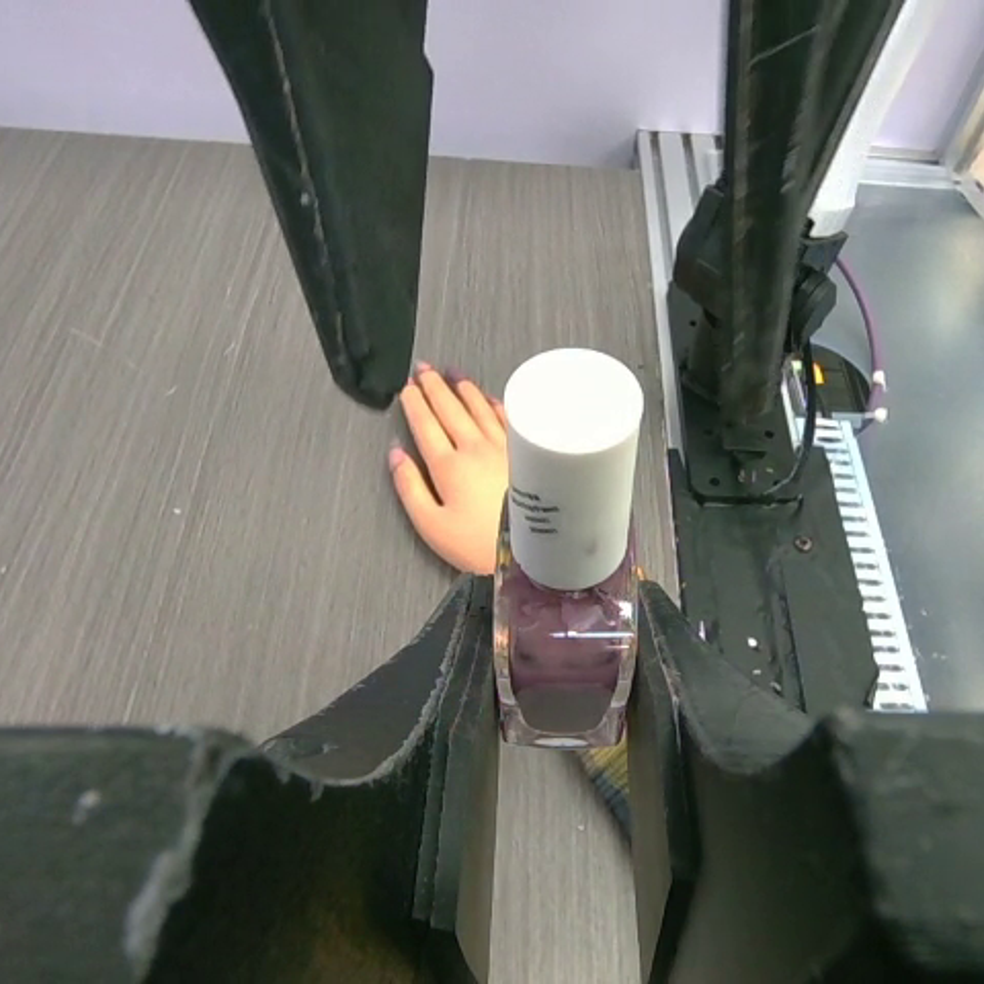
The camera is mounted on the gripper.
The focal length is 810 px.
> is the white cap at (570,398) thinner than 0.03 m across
yes
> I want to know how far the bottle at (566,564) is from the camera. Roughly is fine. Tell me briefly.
About 0.10 m from the camera.
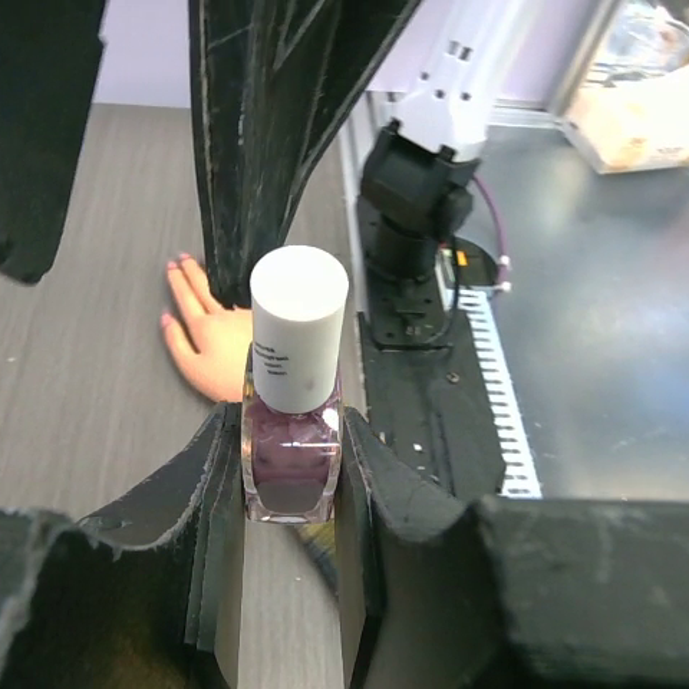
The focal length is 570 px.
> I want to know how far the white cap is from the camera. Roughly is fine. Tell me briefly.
About 0.09 m from the camera.
